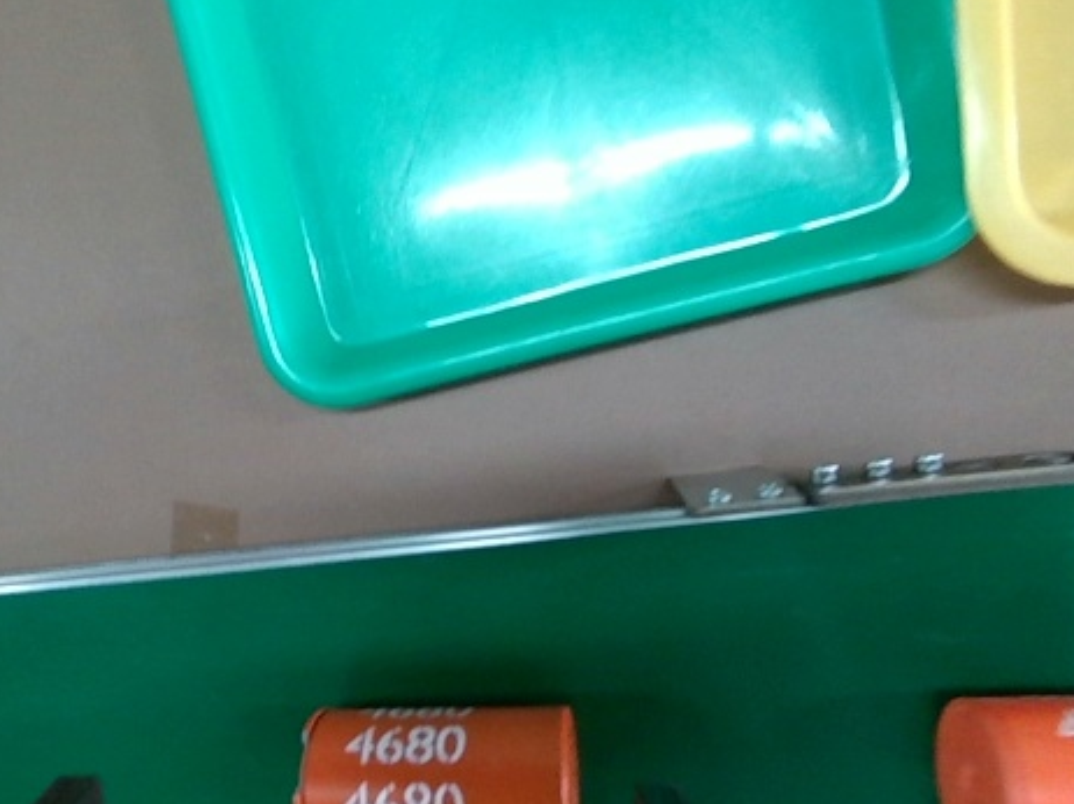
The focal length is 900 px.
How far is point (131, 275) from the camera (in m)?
0.36
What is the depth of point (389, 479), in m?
0.35
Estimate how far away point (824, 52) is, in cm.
30.0
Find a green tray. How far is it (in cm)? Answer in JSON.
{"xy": [510, 142], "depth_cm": 32.5}
